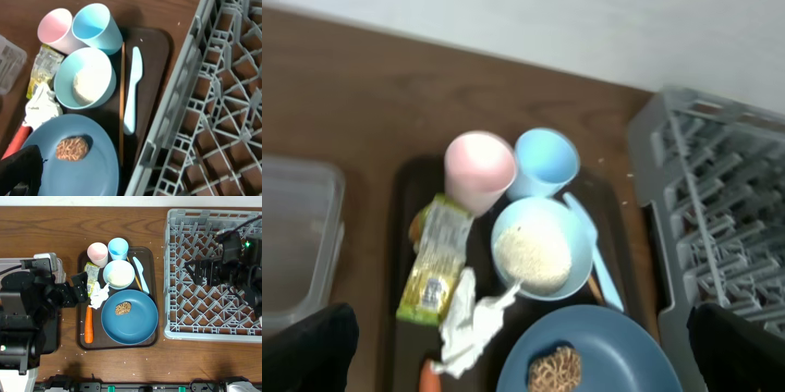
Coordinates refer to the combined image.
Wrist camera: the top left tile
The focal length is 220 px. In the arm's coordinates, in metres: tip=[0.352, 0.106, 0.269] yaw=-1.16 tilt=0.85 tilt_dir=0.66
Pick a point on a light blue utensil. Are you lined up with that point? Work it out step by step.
Light blue utensil: at (131, 89)
Spot straight below the gripper: (207, 169)
Gap right in the picture ≈ -0.128 m
Gap up in the picture ≈ 0.137 m
Picture right, in the arm's axes = (cos(yaw), sin(yaw)) = (cos(-1.16), sin(-1.16)) = (0.399, -0.917)
Picture up, in the arm's axes = (-sin(yaw), cos(yaw)) = (0.917, 0.399)
Move = gap right × picture right + gap up × picture up = -0.128 × (0.399, -0.917) + 0.137 × (0.917, 0.399) = (0.075, 0.172) m
Goal = tip + move = (0.352, 0.106) + (0.075, 0.172) = (0.427, 0.278) m
Length of the move = √(0.075² + 0.172²) = 0.188 m
Lined up (within 0.02 m)? 0.188 ≥ 0.02, so no
